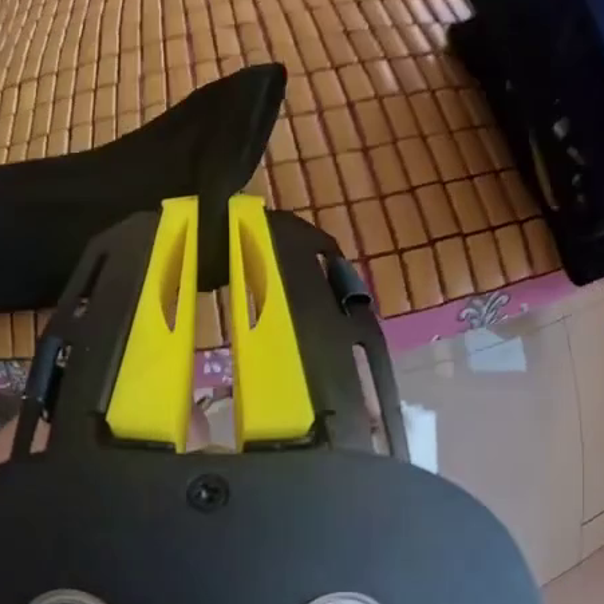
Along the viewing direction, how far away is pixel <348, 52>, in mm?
252 mm
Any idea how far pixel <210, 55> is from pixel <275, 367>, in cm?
28.3 cm
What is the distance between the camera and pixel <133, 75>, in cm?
24.8 cm
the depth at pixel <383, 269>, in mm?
228 mm
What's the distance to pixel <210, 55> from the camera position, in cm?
25.2 cm
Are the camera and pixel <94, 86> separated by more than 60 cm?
no
